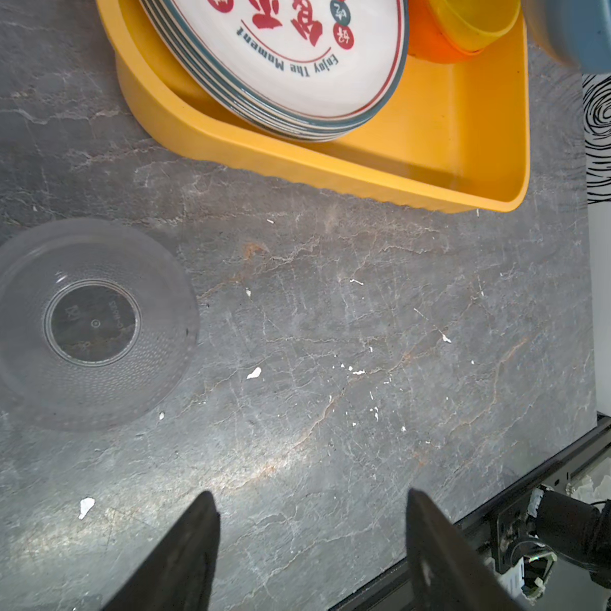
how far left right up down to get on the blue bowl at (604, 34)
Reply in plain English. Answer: Roughly 5.9 inches to the right and 5.0 inches up.
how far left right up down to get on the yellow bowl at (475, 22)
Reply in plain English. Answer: Roughly 5.3 inches to the right and 6.2 inches up.
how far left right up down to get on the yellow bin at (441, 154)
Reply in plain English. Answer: Roughly 5.5 inches to the right and 2.5 inches up.
